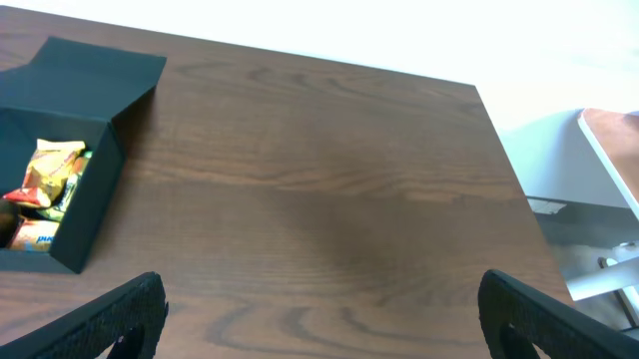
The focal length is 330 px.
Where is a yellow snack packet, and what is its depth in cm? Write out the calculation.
Location: (54, 156)
Edges: (25, 205), (64, 141)
Apparent size = sqrt((64 - 25)^2 + (205 - 141)^2) = 75 px
Actual size ≈ 9.9 cm
Depth = focal length * actual size / apparent size = 330 * 9.9 / 75 = 43.6 cm
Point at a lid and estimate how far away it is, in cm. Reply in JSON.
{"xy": [83, 80], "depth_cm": 54.6}
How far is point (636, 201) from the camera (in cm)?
70.6
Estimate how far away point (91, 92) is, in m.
0.531
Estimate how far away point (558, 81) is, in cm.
80.4
